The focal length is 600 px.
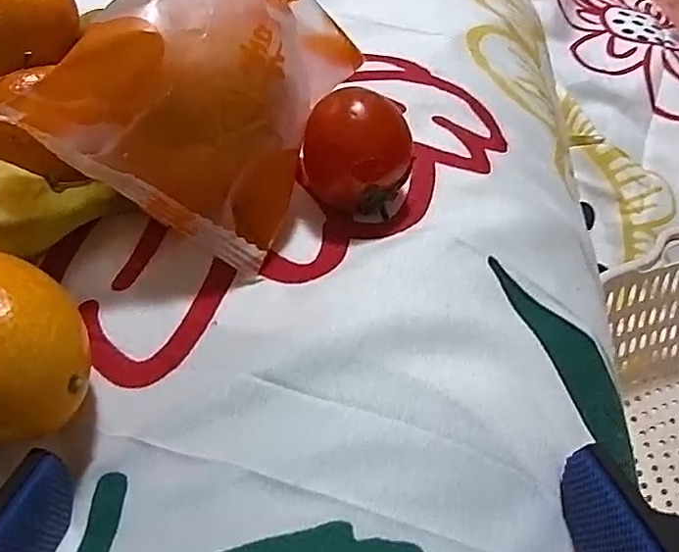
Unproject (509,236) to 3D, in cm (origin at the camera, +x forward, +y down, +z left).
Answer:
(15.2, -1.0, -4.4)

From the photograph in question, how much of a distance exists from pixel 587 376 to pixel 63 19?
17.1 centimetres

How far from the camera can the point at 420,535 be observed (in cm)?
9.3

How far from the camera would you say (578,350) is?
0.447 feet

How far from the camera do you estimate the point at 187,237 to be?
143 mm

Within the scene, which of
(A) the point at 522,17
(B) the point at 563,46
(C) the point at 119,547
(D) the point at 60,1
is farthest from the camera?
(B) the point at 563,46

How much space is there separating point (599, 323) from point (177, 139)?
0.12 metres

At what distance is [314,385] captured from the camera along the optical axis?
0.371 ft

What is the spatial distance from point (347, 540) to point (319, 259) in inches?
2.60

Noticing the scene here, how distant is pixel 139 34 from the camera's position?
114mm

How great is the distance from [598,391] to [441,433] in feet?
0.16

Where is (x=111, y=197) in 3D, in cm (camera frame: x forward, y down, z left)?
(14.5, -2.0, 5.8)

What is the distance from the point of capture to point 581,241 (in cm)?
17.7

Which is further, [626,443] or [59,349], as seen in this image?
[626,443]

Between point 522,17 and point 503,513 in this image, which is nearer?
point 503,513

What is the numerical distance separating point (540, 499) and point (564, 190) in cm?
12.1

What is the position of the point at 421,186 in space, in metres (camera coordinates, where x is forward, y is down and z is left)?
(0.158, -0.024, -0.022)

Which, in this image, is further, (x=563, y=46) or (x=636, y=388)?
(x=563, y=46)

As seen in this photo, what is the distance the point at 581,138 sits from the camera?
0.35 m

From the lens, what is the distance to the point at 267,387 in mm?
112

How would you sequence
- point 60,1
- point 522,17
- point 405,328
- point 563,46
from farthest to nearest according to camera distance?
point 563,46
point 522,17
point 60,1
point 405,328

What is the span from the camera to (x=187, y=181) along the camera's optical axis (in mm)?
125

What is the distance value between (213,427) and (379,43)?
0.515 feet
